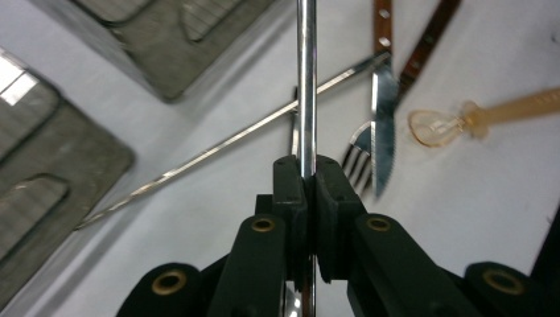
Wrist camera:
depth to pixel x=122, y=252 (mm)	173
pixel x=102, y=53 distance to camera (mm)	210
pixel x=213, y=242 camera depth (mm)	176
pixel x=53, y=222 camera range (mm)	155
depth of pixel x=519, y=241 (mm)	176
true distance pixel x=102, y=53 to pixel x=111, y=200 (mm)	110
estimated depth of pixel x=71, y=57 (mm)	219
